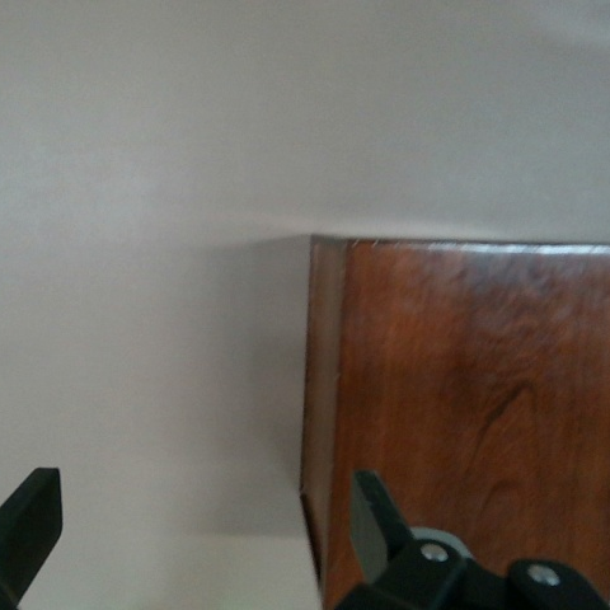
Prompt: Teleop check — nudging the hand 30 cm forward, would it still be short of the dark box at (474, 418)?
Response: no

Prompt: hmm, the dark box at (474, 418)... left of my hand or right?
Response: right

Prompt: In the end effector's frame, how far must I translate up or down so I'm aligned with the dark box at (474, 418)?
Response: 5.1 cm down

